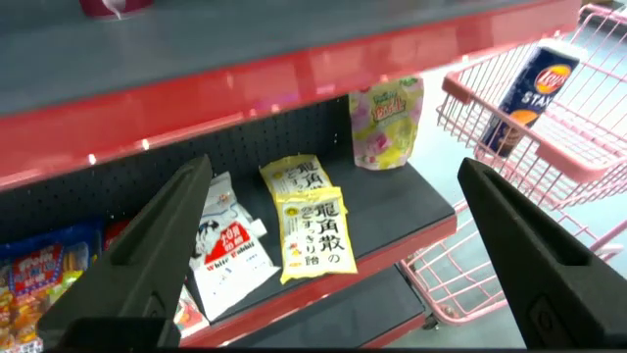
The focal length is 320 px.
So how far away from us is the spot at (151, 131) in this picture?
22.6 cm

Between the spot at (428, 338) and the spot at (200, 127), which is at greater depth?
the spot at (428, 338)

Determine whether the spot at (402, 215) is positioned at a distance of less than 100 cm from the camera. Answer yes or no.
yes

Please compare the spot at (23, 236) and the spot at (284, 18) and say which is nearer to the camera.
the spot at (284, 18)

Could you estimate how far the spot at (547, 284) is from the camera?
7.9 cm

